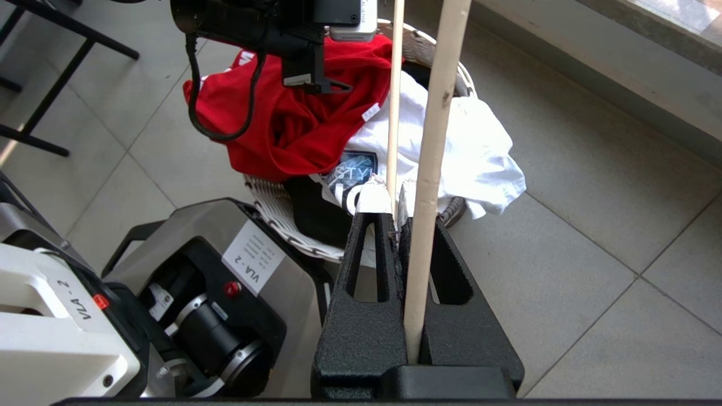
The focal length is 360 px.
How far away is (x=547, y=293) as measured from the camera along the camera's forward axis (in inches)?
27.81

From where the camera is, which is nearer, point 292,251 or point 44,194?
point 292,251

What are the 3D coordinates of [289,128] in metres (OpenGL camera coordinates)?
(-0.097, 0.098, -0.483)

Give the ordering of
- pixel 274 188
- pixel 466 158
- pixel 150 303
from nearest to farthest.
1. pixel 466 158
2. pixel 274 188
3. pixel 150 303

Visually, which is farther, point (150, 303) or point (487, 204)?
point (150, 303)

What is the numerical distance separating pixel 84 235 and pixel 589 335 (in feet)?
4.50

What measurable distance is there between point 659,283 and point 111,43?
1.46m

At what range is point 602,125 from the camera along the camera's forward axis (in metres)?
0.71

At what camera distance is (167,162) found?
1057 mm

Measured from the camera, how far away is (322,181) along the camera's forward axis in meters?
0.53

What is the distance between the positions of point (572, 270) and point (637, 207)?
161 millimetres

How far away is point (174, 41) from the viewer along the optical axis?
110.6 cm

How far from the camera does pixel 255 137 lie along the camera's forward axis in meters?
0.47

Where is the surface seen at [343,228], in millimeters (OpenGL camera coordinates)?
(-28, -36, -523)

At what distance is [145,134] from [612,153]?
1205 millimetres

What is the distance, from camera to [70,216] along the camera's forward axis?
1168 millimetres

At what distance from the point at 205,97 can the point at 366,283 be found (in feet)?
1.66

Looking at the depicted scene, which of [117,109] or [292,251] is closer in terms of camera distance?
[292,251]

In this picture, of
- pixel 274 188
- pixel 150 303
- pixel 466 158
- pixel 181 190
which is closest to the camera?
pixel 466 158

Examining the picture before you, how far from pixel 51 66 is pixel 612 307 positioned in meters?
1.77

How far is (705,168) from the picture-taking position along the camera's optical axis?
0.64m

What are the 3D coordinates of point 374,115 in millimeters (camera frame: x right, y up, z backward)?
(15, 118, -497)

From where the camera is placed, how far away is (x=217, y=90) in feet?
1.59
